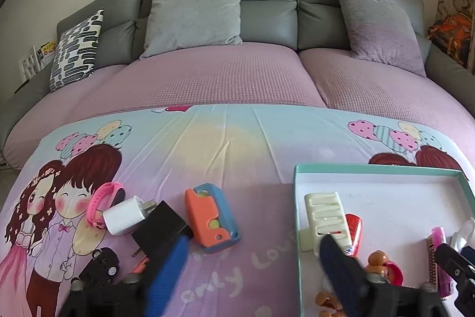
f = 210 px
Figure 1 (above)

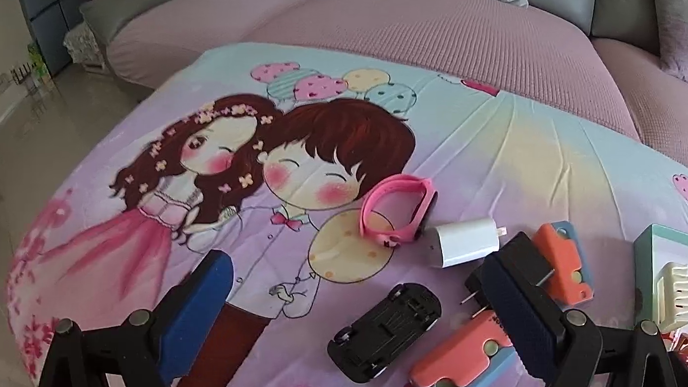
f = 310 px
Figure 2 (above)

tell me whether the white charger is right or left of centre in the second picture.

right

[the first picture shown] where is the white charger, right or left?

left

